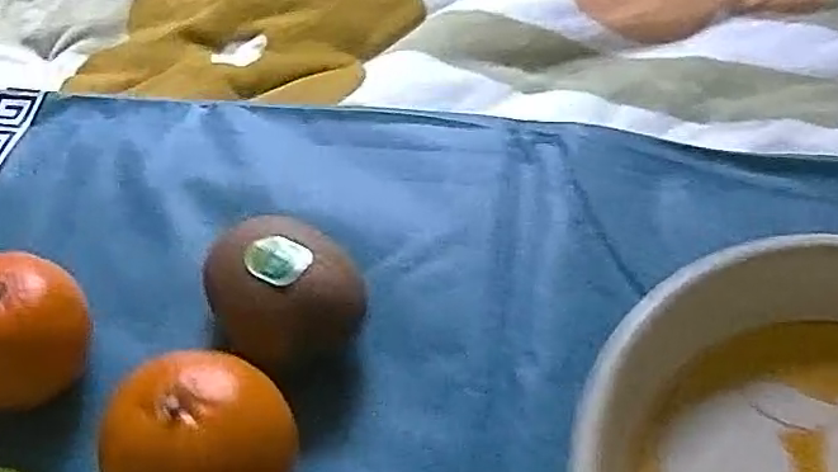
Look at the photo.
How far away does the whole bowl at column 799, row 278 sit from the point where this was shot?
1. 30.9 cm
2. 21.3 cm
1.
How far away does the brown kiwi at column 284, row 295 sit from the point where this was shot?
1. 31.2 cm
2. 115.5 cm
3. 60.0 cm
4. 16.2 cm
1.
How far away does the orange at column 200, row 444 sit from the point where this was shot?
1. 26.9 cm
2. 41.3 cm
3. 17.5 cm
1.
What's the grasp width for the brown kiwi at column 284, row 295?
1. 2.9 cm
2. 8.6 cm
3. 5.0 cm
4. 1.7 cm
3.
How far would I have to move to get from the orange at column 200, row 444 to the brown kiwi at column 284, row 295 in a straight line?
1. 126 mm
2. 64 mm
2.
